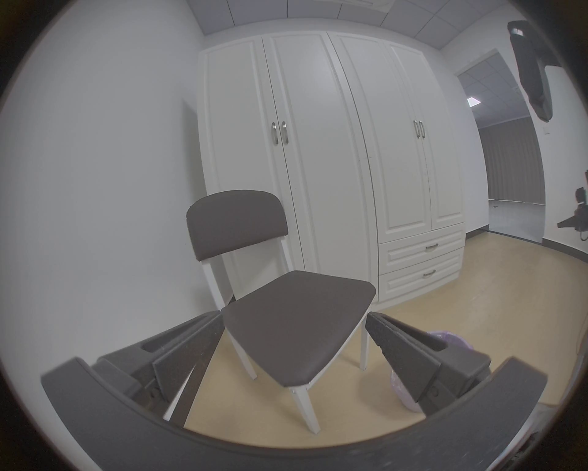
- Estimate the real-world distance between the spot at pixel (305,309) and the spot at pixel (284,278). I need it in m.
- 0.222 m
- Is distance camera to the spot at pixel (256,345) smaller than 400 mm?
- yes
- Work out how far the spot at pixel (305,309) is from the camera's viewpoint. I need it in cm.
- 39.9 cm
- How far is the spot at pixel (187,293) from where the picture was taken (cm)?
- 69.6 cm
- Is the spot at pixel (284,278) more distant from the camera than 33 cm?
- yes
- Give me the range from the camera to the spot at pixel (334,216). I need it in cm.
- 73.6 cm
